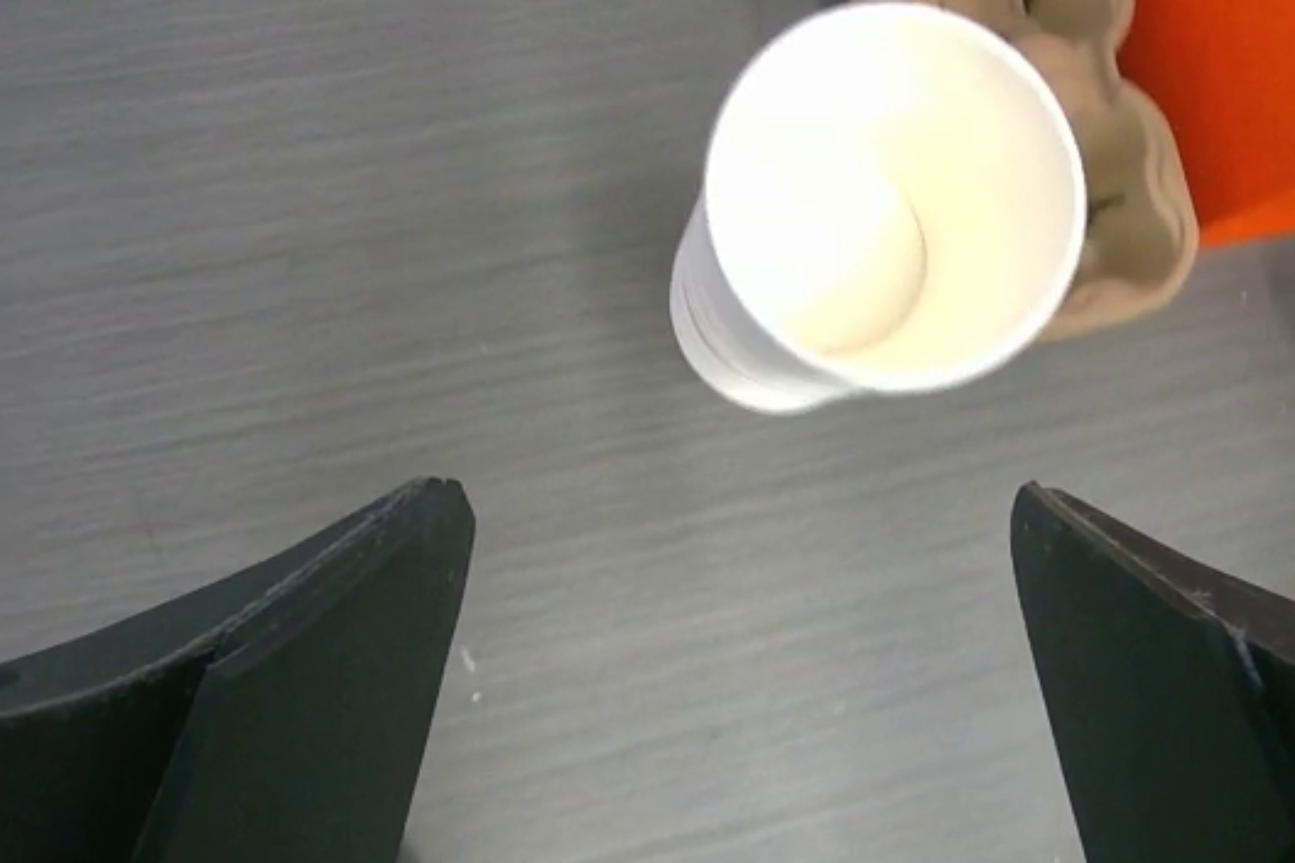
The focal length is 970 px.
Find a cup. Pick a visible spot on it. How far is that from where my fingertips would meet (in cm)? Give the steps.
Where the fingertips would meet: pixel (738, 503), depth ≈ 14.9 cm
Cup: pixel (886, 234), depth ≈ 28.7 cm
Forward = object depth − fingertip depth = 28.7 − 14.9 = 13.8 cm
Right of the fingertips ≈ 4.1 cm
Down from the fingertips ≈ -6.3 cm
Straight-line distance = √(forward² + right² + down²) = √(13.8² + 4.1² + (-6.3)²) = 15.7 cm
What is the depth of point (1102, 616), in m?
0.112
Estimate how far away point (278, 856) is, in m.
0.089
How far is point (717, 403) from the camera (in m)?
0.478
